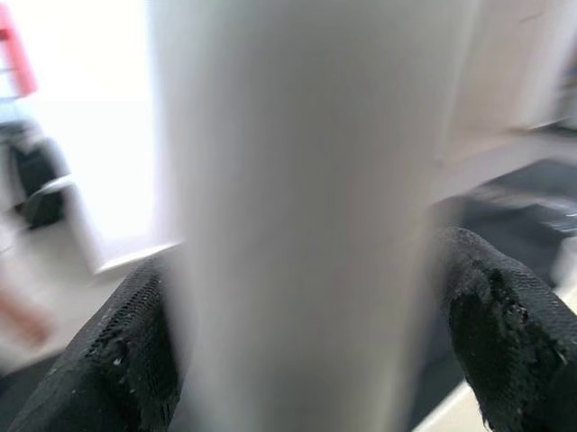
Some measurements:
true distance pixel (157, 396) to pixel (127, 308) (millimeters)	18
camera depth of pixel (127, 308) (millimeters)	68
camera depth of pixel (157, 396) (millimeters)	68
